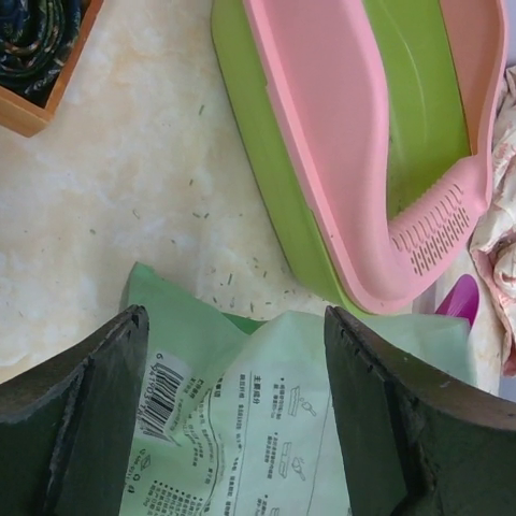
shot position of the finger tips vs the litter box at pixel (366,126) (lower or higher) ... lower
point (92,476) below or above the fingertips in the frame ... below
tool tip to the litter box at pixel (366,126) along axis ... 0.195 meters
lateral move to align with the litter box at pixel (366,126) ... right by 0.090 meters
